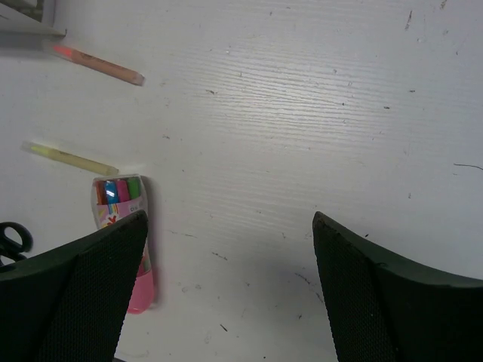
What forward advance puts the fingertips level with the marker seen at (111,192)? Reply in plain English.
Close to 3.0 inches.
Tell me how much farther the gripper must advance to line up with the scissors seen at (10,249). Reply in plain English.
Roughly 2.9 inches ahead of the tips.
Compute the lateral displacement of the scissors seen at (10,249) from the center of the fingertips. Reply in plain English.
10.4 inches to the left.
